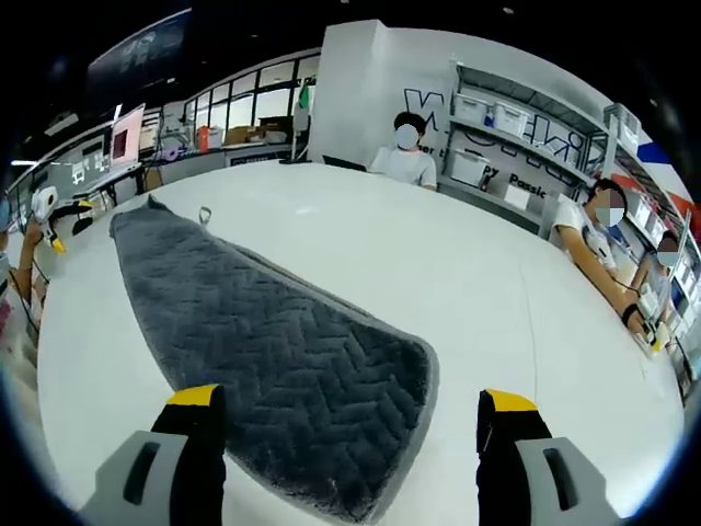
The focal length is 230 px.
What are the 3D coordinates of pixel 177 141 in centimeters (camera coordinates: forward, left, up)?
(264.9, 312.3, 249.5)

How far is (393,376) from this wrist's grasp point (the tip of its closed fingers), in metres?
0.042

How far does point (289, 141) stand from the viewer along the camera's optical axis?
7.962 ft

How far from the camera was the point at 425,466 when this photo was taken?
0.111 m

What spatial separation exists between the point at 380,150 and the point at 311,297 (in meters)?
1.626

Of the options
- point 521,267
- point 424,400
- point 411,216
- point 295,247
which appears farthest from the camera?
point 411,216

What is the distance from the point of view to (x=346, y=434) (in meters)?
0.119

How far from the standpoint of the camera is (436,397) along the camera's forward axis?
0.137 m

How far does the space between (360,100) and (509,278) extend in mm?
2826

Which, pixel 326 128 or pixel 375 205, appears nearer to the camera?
pixel 375 205

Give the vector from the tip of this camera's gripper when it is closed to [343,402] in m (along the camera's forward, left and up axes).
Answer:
(0.015, 0.017, -0.028)

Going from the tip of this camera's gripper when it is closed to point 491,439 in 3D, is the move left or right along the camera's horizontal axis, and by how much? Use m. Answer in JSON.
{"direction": "right", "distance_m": 0.040}

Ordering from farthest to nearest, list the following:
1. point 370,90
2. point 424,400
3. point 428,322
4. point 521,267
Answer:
1. point 370,90
2. point 521,267
3. point 428,322
4. point 424,400

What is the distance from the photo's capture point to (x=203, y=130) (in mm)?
1647

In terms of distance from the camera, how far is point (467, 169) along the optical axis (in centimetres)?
156.6

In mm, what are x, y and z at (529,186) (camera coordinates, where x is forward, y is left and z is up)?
(1652, -1773, 944)

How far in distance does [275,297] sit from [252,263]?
0.231 ft

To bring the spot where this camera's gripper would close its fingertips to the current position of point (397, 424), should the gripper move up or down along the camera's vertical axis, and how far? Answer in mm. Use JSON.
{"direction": "down", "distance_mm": 36}

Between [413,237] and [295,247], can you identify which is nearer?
[295,247]

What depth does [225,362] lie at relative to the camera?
152 mm

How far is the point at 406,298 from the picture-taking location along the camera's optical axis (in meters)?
0.261

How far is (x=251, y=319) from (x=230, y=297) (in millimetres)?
39

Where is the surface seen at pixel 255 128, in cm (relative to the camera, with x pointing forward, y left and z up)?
(242.5, 131.3, 207.2)

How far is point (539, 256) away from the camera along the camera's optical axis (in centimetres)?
47.7

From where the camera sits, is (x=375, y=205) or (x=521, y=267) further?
(x=375, y=205)

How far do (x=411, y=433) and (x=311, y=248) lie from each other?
0.896ft

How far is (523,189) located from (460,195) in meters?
0.804
